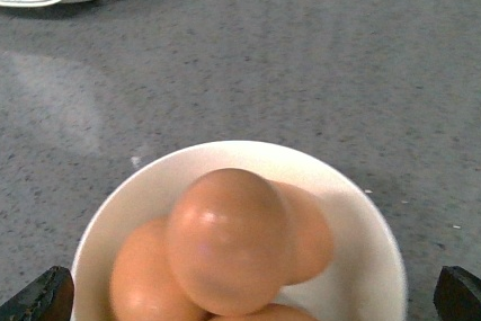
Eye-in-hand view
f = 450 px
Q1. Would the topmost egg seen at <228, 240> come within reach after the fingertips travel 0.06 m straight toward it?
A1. yes

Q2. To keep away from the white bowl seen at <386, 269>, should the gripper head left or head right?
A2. left

